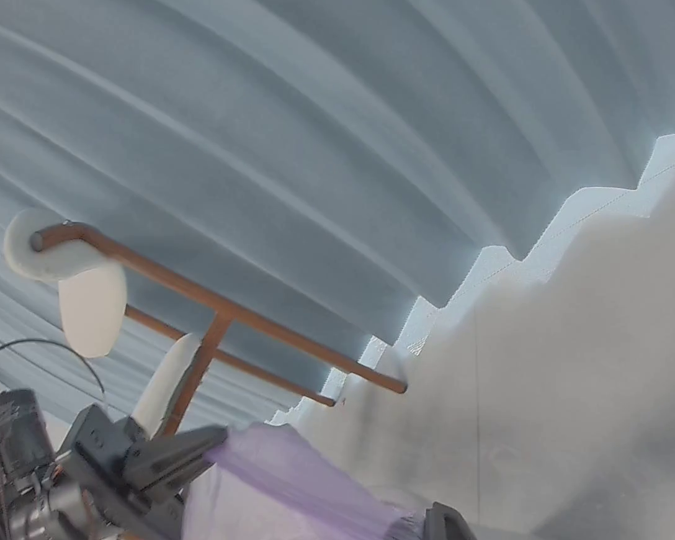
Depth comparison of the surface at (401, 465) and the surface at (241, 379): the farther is the surface at (241, 379).
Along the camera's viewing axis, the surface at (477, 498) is 328 millimeters out.
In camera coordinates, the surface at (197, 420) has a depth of 1509 millimeters.
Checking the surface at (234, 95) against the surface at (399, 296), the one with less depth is the surface at (234, 95).
